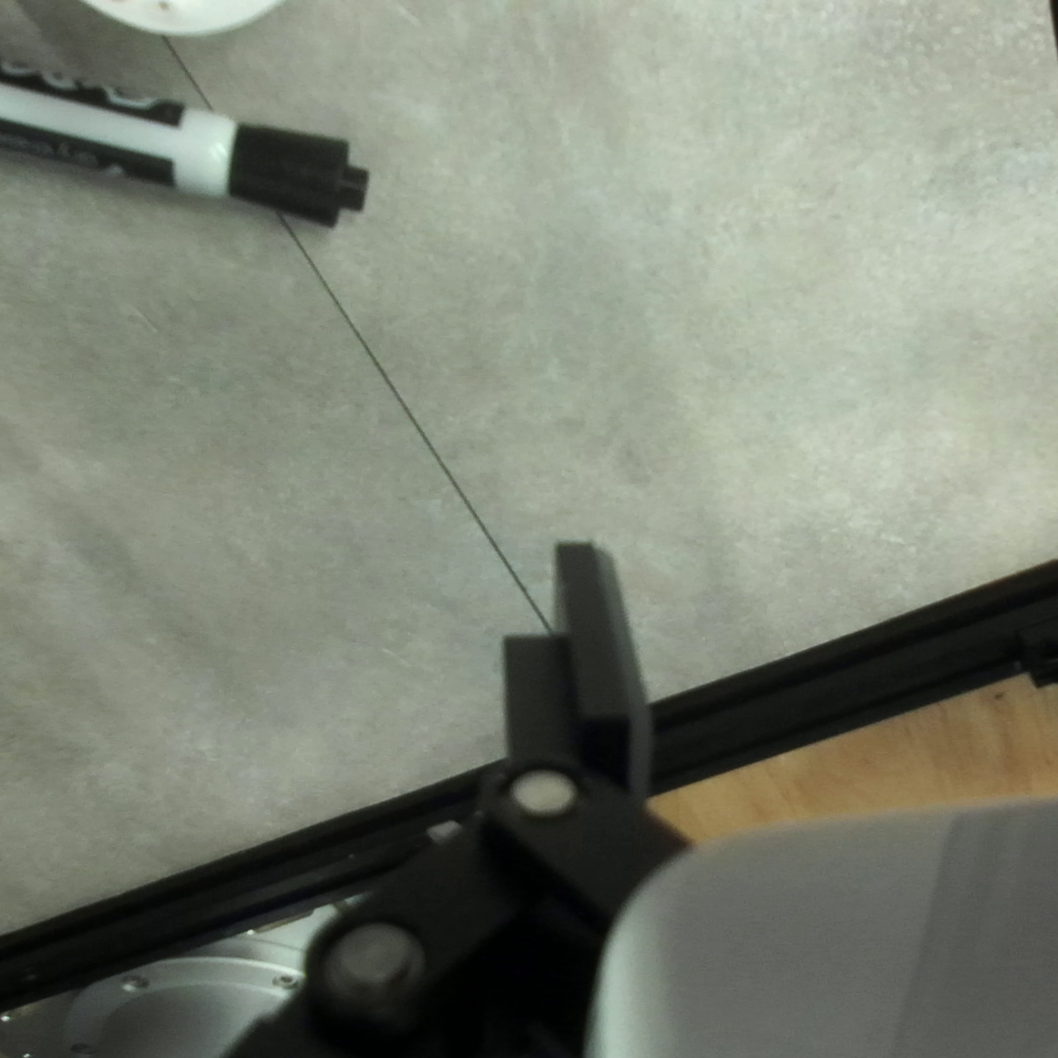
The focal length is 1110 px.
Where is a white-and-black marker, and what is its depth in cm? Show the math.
Location: (38, 115)
Endpoints: (38, 156), (58, 78)
Size in pixels = sqrt((58 - 38)**2 + (156 - 78)**2) = 81 px
Physical size ~ 1.5 cm
Distance from the camera = focal length * physical size / size in pixels = 1110 * 1.5 / 81 = 20.6 cm
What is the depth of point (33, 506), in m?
0.276
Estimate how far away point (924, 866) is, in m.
0.078
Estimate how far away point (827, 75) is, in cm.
22.7
